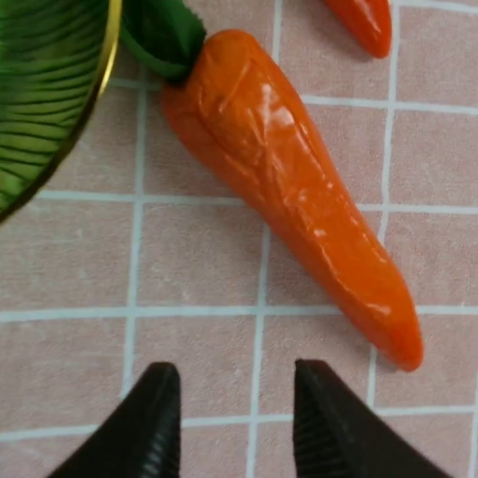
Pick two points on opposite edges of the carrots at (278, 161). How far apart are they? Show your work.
Real size ≈ 12.3 cm
Edges: (195, 63), (420, 329)
Size in pixels = √((420 - 195)² + (329 - 63)²) = 348 px
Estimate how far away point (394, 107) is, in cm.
23.4
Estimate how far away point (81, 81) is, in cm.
17.0
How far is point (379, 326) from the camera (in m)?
0.213
